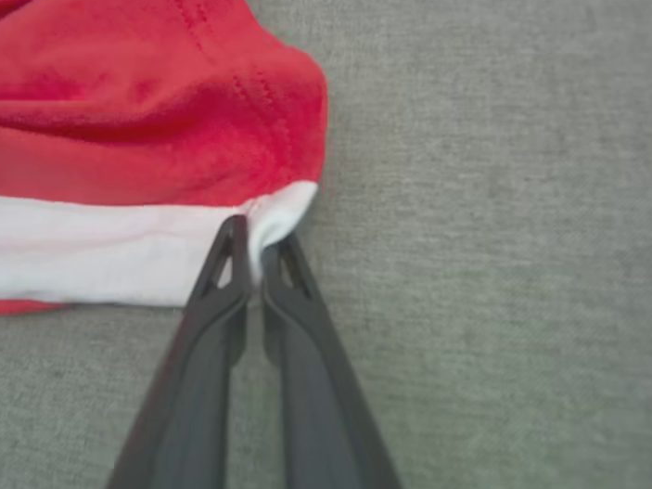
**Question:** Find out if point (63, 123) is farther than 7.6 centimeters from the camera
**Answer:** yes

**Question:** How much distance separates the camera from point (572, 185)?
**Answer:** about 11.6 centimeters

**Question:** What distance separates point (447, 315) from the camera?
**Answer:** about 10.8 centimeters

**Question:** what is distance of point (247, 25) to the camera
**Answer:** about 12.4 centimeters

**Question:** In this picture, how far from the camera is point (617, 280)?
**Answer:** about 10.9 centimeters

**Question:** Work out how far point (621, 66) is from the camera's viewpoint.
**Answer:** about 12.6 centimeters

